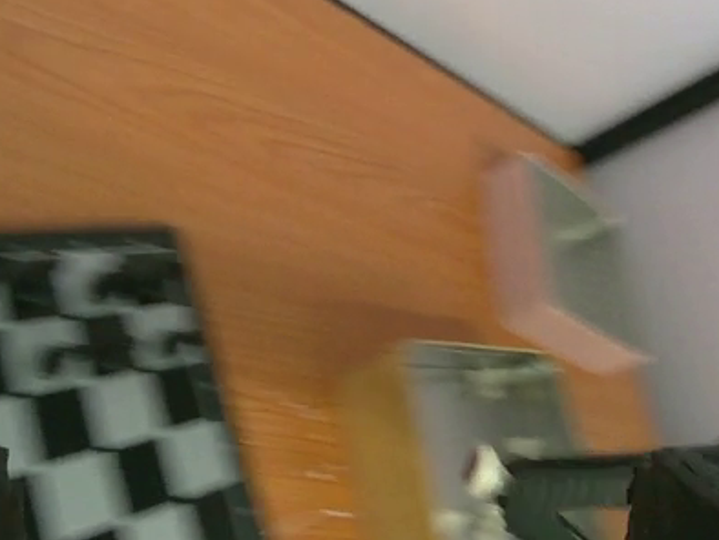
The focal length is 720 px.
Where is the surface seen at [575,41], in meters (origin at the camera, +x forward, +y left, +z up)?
(0.788, -0.238, 0.253)

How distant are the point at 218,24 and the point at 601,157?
2.004ft

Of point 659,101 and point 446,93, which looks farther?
point 659,101

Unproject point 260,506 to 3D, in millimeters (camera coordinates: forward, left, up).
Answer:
(368, 51, -120)

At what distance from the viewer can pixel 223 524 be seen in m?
0.35

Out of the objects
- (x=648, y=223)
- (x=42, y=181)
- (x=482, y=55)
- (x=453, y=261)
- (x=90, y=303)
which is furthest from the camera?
(x=648, y=223)

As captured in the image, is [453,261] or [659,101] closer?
[453,261]

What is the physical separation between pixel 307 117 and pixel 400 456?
269 mm

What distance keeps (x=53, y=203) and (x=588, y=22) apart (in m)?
0.61

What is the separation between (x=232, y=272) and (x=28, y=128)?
0.466ft

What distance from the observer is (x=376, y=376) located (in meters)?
0.44

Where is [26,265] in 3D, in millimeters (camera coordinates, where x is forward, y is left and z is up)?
(321, 154, 2)

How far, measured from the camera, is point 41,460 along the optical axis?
295 millimetres

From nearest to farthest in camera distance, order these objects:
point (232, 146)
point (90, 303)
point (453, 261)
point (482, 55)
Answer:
point (90, 303) < point (232, 146) < point (453, 261) < point (482, 55)

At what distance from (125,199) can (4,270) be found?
9.6cm

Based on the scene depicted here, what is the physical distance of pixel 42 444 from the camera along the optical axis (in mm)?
298

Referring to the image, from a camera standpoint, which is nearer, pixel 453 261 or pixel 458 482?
pixel 458 482

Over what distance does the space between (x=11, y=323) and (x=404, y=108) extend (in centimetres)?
43.9

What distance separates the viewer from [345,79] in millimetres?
609

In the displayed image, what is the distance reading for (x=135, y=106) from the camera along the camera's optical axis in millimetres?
427

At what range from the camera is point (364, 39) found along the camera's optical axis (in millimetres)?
659

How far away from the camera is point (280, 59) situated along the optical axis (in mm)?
552

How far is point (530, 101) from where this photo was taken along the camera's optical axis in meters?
0.88
